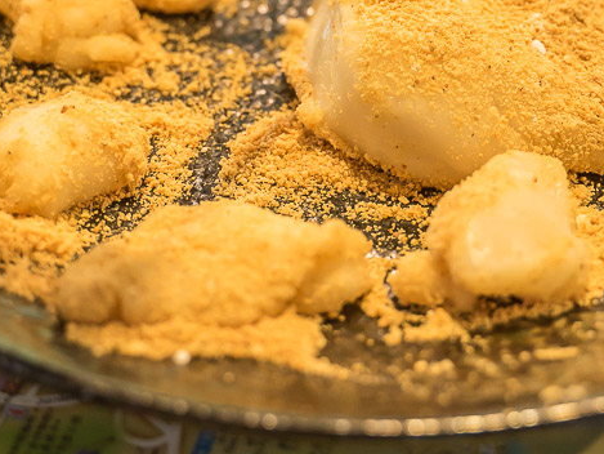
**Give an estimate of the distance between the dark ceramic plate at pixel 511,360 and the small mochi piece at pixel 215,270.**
I get 6.6 cm.

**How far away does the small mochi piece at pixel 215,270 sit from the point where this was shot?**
It's roughly 26.6 cm from the lens.

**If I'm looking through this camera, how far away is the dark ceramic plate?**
The camera is 26.0 cm from the dark ceramic plate.

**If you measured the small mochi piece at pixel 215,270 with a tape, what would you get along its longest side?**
6.6 cm, roughly.

